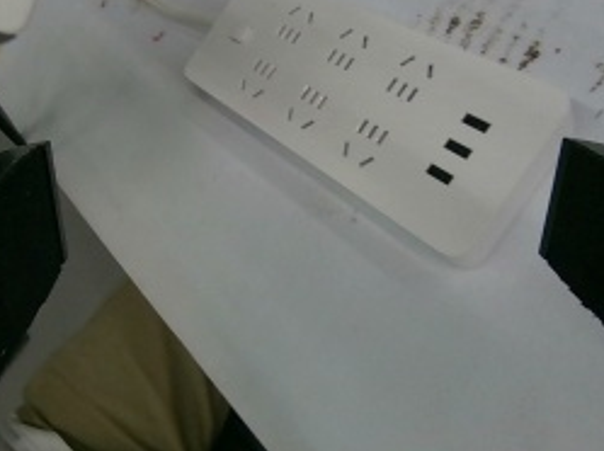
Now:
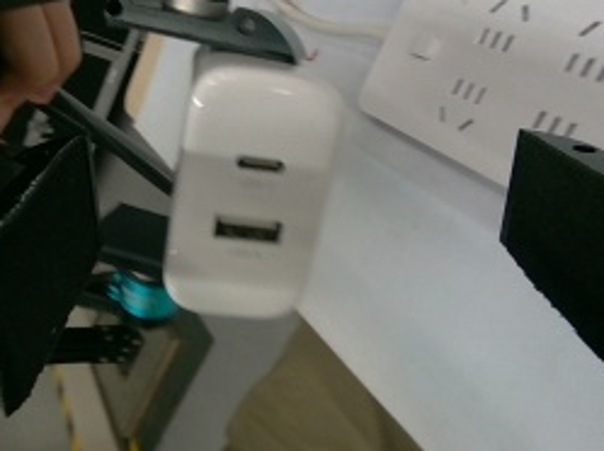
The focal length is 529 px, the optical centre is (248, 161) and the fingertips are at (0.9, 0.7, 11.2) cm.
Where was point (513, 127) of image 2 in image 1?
[289, 97]
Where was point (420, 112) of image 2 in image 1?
[228, 82]
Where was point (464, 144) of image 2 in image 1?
[255, 108]
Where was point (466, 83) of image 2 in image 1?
[264, 63]
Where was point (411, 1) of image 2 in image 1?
out of view
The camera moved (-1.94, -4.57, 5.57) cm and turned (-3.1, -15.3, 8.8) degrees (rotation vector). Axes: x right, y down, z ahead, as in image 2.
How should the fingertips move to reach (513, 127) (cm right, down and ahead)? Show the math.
In image 1: (289, 97)
Lens distortion: small
With the camera's turn undone = (289, 97) rotated by (3.1, 15.3, -8.8) degrees = (425, 46)
Shift in x = 425 - 513 = -88 px
Pixels from centre = 425 - 248 = 177 px
Depth = (focal length * move right - pixels from centre * move ahead) / shift = (529 * (-1.94) - 177 * 5.57) / (-88) = (-1026.26 - 985.89) / (-88) = -2012.15 / (-88) = 22.9 cm
Right of the camera = (x - centre x) * depth / focal length = (513 - 248) * 22.9 / 529 = 11.5 cm
Down from the camera = (y - centre y) * depth / focal length = (127 - 161) * 22.9 / 529 = -1.5 cm
From the fingertips = (right, down, depth) - fingertips = (11.5, -1.5, 22.9) - (0.9, 0.7, 11.2) = (10.6, -2.2, 11.7) cm
Between the fingers? no
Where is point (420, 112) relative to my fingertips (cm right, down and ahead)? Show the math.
In image 1: (228, 82)
Lens distortion: small
With the camera's turn undone = (228, 82) rotated by (3.1, 15.3, -8.8) degrees = (357, 43)
Shift in y = 43 - 112 = -69 px
Pixels from centre = 43 - 161 = -118 px
Depth = (focal length * move down - pixels from centre * move ahead) / shift = (529 * (-4.57) - (-118) * 5.57) / (-69) = (-2417.53 - (-657.26)) / (-69) = -1760.27 / (-69) = 25.5 cm
Right of the camera = (x - centre x) * depth / focal length = (420 - 248) * 25.5 / 529 = 8.3 cm
Down from the camera = (y - centre y) * depth / focal length = (112 - 161) * 25.5 / 529 = -2.4 cm
From the fingertips = (right, down, depth) - fingertips = (8.3, -2.4, 25.5) - (0.9, 0.7, 11.2) = (7.4, -3.1, 14.3) cm
Between the fingers? no
